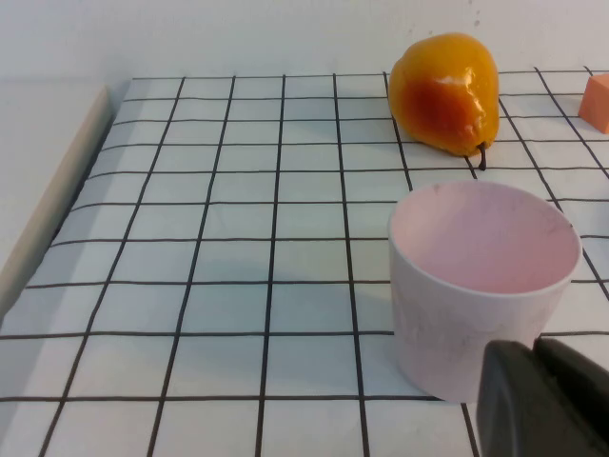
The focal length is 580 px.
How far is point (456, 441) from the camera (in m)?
0.279
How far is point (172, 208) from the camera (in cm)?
42.5
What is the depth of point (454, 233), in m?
0.297
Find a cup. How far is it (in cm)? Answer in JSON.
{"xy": [485, 256], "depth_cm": 29.7}
